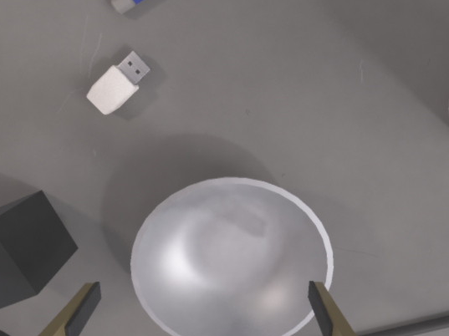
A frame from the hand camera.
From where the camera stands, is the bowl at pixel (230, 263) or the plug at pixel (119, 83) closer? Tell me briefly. Looks like the plug.
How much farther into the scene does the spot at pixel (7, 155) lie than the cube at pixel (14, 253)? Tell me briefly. Something like 0.027m.
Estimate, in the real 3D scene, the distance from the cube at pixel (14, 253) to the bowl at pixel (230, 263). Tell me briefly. Just about 0.113m.
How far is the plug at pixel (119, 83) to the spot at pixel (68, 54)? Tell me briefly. Around 0.033m, point to point.
